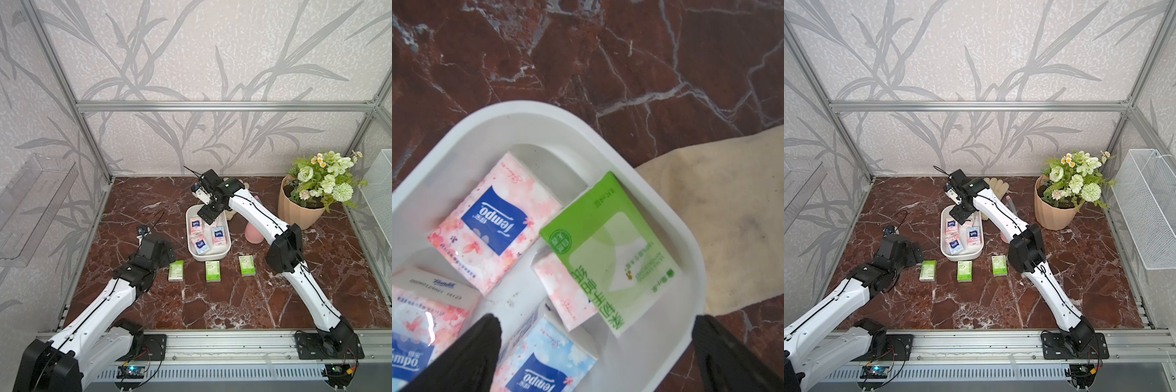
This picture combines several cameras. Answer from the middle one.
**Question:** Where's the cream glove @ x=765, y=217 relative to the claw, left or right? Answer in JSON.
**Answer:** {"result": "right"}

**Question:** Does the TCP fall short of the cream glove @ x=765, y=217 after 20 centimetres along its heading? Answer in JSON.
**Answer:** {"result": false}

